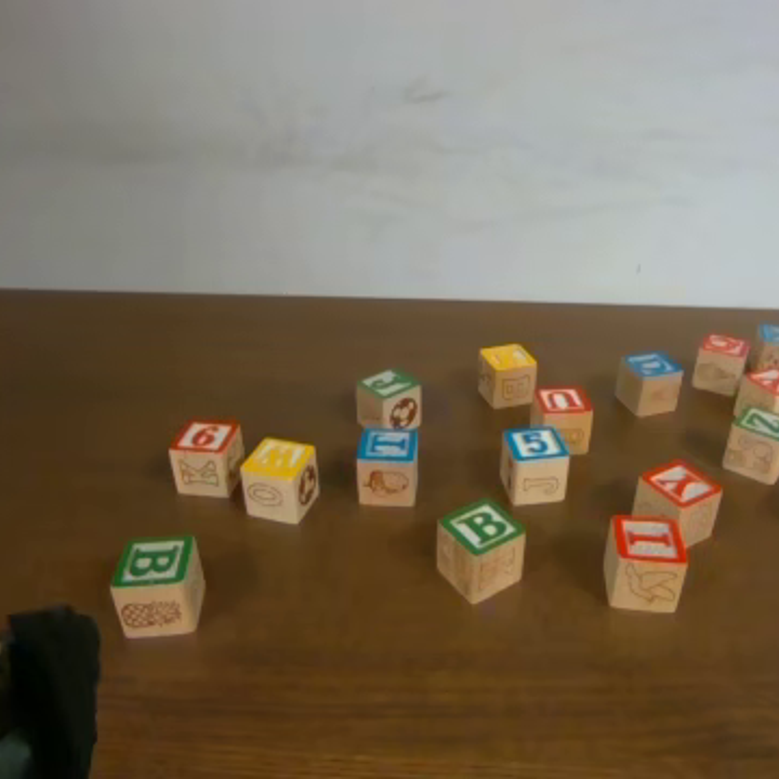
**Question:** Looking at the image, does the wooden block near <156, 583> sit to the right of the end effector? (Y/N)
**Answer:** N

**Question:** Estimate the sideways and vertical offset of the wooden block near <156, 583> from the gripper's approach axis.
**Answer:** 118 mm left and 126 mm down

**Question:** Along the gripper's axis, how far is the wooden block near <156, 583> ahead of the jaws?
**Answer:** approximately 153 mm

